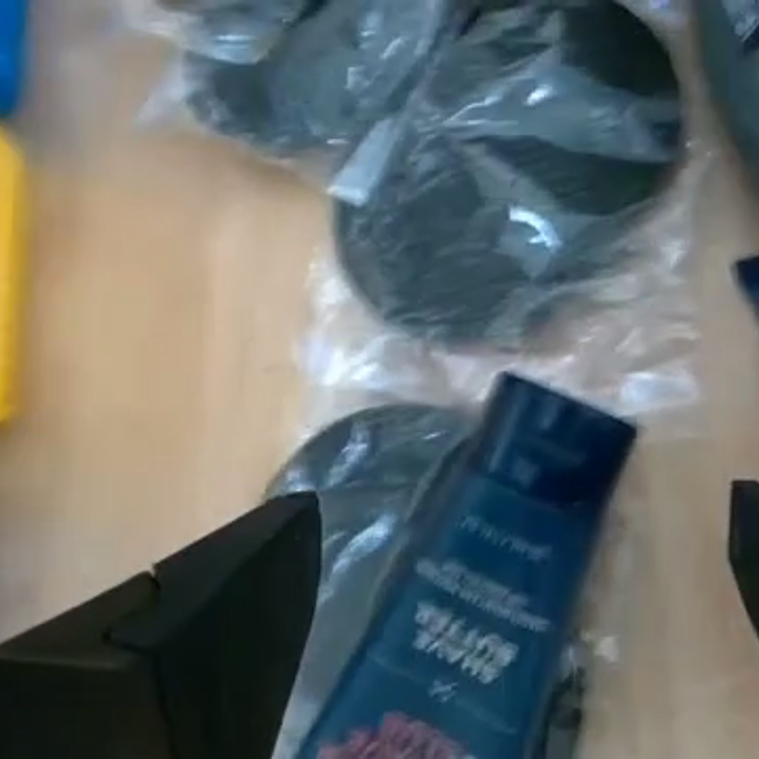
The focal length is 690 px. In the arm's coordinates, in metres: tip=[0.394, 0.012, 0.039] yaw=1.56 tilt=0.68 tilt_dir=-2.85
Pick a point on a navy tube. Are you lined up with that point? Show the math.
Navy tube: pixel (483, 570)
Where the gripper would land if lowered straight down: (540, 524)
Gap right in the image ≈ -0.011 m
Gap up in the image ≈ -0.009 m
Image right, in the arm's axes = (cos(yaw), sin(yaw)) = (cos(1.56), sin(1.56)) = (0.011, 1.000)
Image up, in the arm's axes = (-sin(yaw), cos(yaw)) = (-1.000, 0.011)
Move = gap right · image right + gap up · image up = -0.011 · (0.011, 1.000) + (-0.009) · (-1.000, 0.011) = (0.009, -0.011) m
Goal = tip + move = (0.394, 0.012) + (0.009, -0.011) = (0.403, 0.001) m
Length of the move = √(0.009² + (-0.011)²) = 0.014 m
Lined up (within 0.02 m)? 0.014 < 0.02, so yes
